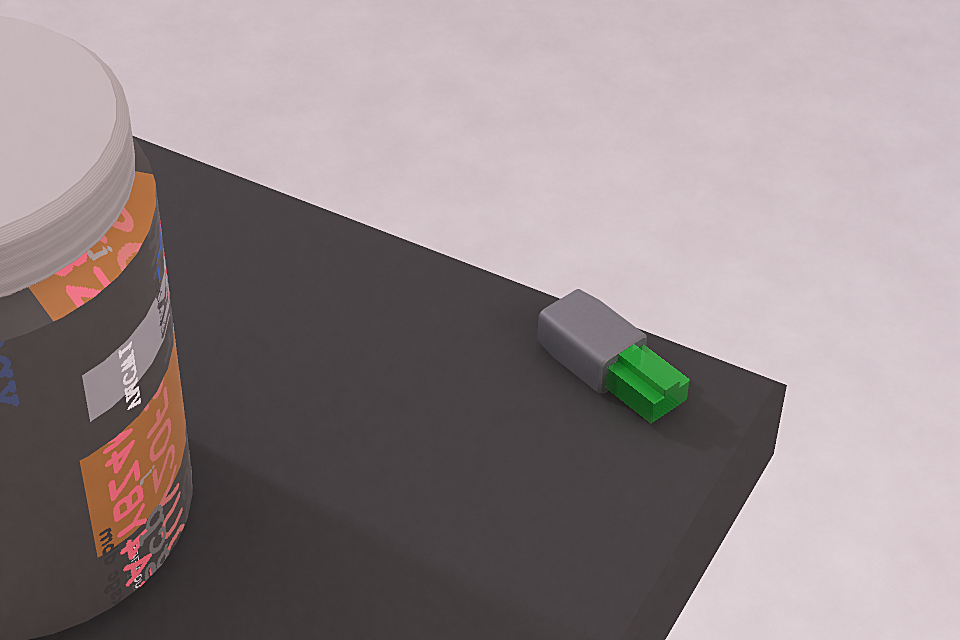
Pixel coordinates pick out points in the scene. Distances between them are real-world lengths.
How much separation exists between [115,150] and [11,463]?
60mm

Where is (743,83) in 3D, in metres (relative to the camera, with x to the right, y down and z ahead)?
(0.259, -0.232, 1.862)

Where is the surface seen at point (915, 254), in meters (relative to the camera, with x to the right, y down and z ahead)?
(0.387, -0.058, 1.685)

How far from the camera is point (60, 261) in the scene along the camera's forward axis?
32.3 centimetres

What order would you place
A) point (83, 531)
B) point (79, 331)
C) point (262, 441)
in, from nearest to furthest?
point (79, 331)
point (83, 531)
point (262, 441)

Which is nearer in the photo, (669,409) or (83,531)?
(83,531)

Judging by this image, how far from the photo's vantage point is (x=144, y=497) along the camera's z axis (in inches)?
14.64

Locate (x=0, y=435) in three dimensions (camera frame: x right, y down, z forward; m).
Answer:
(-0.085, 0.020, 0.335)

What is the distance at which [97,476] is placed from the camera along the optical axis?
355 mm

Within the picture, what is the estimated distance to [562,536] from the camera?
0.404m

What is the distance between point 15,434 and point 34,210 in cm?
4.5

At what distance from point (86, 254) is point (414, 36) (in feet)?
5.250

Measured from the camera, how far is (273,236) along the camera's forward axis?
47.2cm

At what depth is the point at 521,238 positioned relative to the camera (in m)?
1.689

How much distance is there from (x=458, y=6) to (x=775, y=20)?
0.325 metres

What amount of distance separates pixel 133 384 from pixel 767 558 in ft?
3.702

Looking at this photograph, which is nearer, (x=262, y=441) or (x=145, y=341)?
(x=145, y=341)

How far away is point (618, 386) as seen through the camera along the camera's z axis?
1.406 feet

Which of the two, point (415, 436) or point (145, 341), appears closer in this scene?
point (145, 341)

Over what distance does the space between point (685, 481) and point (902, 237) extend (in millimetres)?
1332

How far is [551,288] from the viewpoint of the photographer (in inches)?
64.66

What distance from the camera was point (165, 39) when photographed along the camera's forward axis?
189.4 cm

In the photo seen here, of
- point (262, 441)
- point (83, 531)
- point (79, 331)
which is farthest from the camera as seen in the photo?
point (262, 441)
